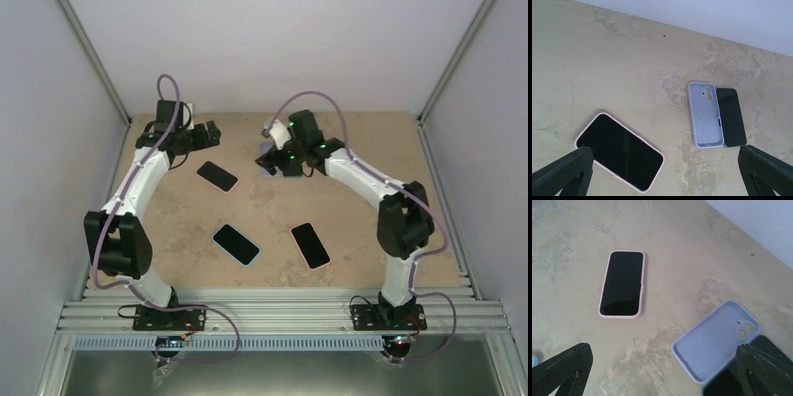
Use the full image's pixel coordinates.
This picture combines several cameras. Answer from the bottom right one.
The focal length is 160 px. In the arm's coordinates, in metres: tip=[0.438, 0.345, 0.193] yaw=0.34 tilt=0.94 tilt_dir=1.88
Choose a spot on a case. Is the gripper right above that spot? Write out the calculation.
Case: pixel (717, 338)
Going straight down, the gripper lands at: (659, 370)
Error right in the image ~ 0.097 m
Error up in the image ~ 0.049 m
Image right, in the arm's axes = (cos(yaw), sin(yaw)) = (cos(0.34), sin(0.34)) = (0.943, 0.333)
Image up, in the arm's axes = (-sin(yaw), cos(yaw)) = (-0.333, 0.943)
Move = error right * image right + error up * image up = 0.097 * (0.943, 0.333) + 0.049 * (-0.333, 0.943) = (0.075, 0.079) m
Goal = tip + move = (0.438, 0.345) + (0.075, 0.079) = (0.513, 0.424) m
Distance to move = sqrt(0.075**2 + 0.079**2) = 0.109 m
Lined up (within 0.02 m)? 0.109 >= 0.02, so no
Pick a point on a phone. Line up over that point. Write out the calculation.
Phone: pixel (767, 342)
Going straight down, the gripper lands at: (659, 370)
Error right in the image ~ 0.178 m
Error up in the image ~ 0.042 m
Image right, in the arm's axes = (cos(yaw), sin(yaw)) = (cos(0.34), sin(0.34)) = (0.943, 0.333)
Image up, in the arm's axes = (-sin(yaw), cos(yaw)) = (-0.333, 0.943)
Move = error right * image right + error up * image up = 0.178 * (0.943, 0.333) + 0.042 * (-0.333, 0.943) = (0.154, 0.099) m
Goal = tip + move = (0.438, 0.345) + (0.154, 0.099) = (0.592, 0.444) m
Distance to move = sqrt(0.154**2 + 0.099**2) = 0.183 m
Lined up before moving (within 0.02 m)? 0.183 >= 0.02, so no
